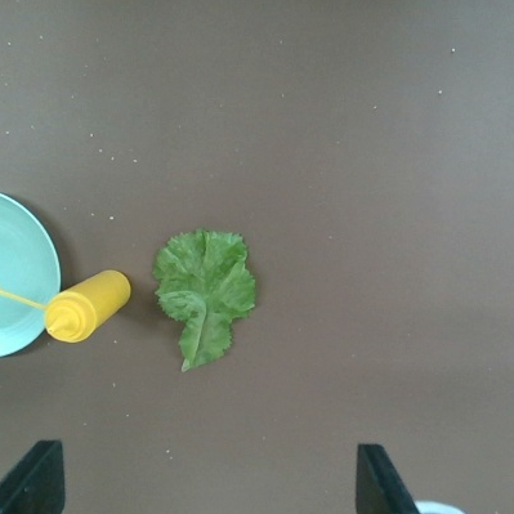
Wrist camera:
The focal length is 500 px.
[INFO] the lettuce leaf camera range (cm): 58
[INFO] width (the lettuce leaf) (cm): 11
